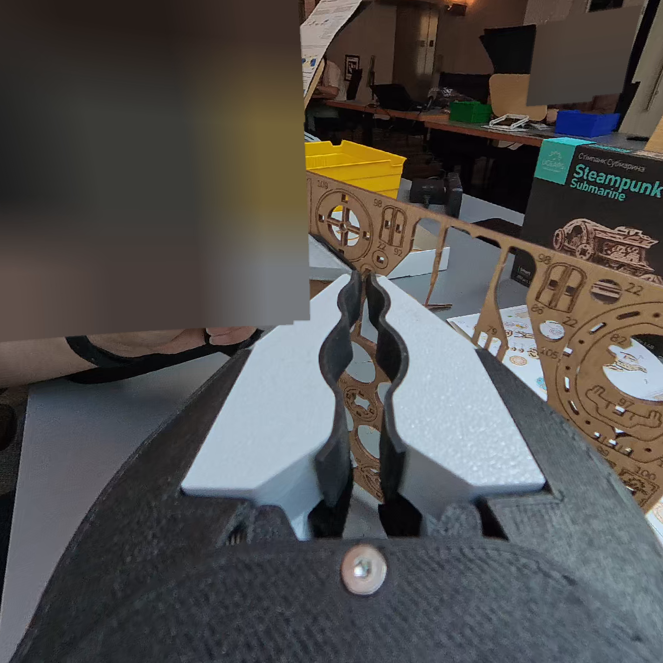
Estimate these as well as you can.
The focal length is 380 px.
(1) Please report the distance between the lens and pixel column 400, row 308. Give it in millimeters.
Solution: 108 mm
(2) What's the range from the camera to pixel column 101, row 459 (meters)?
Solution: 0.280 m
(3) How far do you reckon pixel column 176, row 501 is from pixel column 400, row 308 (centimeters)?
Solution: 7.1 cm
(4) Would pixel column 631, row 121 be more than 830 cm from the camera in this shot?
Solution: no
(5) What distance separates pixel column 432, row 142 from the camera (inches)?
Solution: 97.3 in
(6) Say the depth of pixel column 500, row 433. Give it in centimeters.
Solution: 7.1 cm
